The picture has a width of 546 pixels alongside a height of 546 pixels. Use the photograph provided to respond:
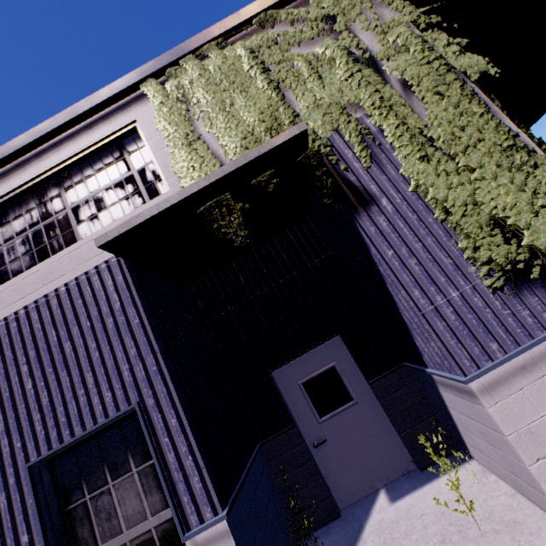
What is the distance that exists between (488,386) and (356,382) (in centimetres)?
243

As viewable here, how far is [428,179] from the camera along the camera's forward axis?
11.1ft

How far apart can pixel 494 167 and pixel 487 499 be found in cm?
401

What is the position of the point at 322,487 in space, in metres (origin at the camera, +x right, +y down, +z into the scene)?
(0.83, 3.62, 4.60)

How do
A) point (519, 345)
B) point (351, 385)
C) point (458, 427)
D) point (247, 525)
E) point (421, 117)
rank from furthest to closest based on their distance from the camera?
1. point (351, 385)
2. point (458, 427)
3. point (421, 117)
4. point (247, 525)
5. point (519, 345)

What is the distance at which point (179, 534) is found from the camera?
9.60 feet

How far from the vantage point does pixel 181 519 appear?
118 inches

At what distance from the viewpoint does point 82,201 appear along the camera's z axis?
436 cm

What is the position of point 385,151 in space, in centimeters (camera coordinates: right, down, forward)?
(152, -164, 369)

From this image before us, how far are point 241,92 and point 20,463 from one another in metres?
5.81

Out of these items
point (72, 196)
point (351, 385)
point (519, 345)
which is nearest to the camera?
point (519, 345)

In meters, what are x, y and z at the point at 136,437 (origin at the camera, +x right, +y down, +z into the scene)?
(-1.71, 2.05, 3.42)

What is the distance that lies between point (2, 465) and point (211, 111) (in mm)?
5498

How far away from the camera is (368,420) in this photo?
489 centimetres

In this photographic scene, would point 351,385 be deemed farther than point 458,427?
Yes

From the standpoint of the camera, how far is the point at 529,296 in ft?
9.99

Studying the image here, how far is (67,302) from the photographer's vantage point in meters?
3.82

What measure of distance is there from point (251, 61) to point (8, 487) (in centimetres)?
662

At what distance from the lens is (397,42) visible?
3840 millimetres

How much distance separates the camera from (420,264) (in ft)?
10.8

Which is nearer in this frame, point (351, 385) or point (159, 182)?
point (159, 182)

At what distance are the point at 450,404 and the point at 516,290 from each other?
1.81 meters

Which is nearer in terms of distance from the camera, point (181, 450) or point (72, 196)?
point (181, 450)
